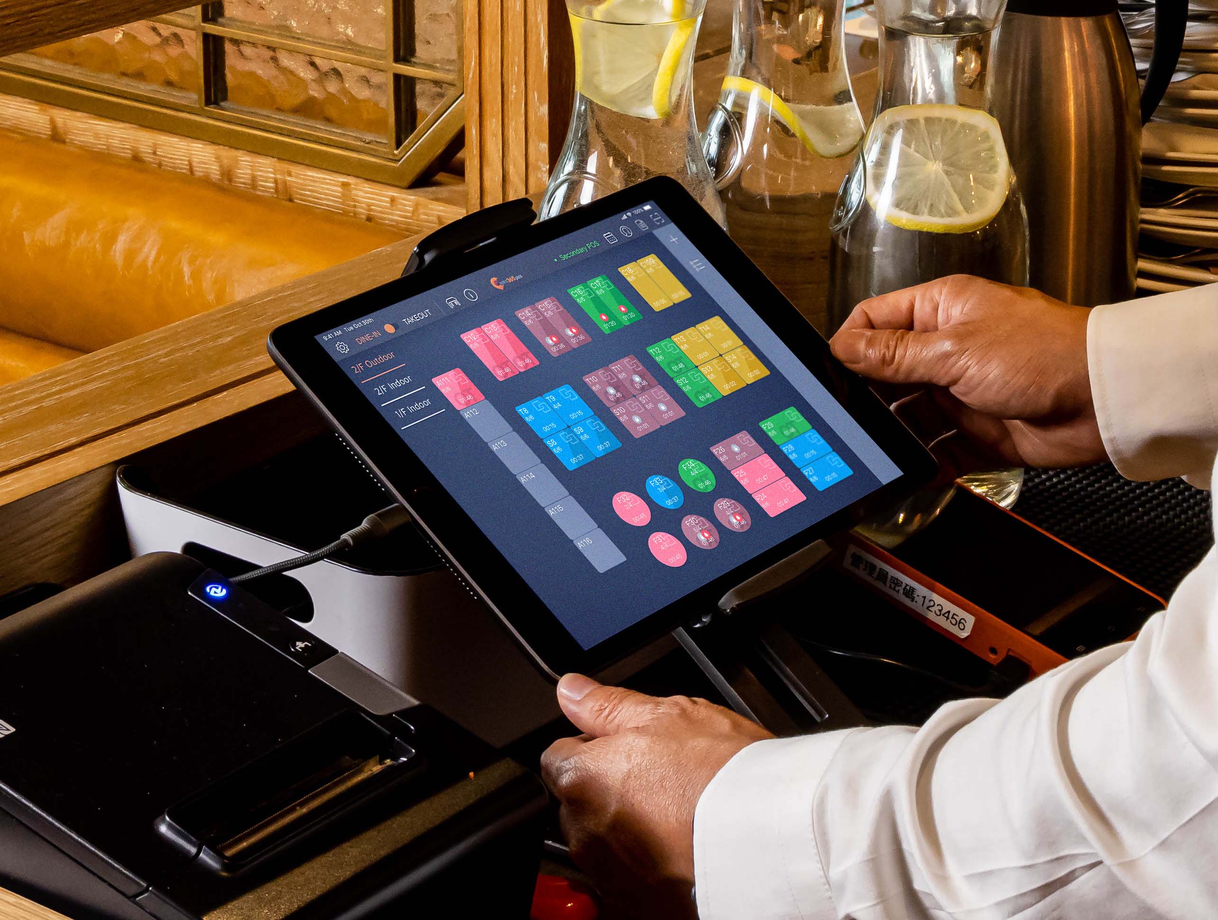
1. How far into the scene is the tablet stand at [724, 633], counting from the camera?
That's 81.1 centimetres.
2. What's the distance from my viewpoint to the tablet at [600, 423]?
About 79.9 centimetres.
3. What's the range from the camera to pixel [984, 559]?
The depth is 88.2 centimetres.
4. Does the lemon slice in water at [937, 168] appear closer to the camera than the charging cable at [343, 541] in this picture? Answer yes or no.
no
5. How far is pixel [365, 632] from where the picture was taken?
The depth is 78.5 centimetres.
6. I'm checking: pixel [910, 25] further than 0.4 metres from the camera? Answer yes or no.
yes
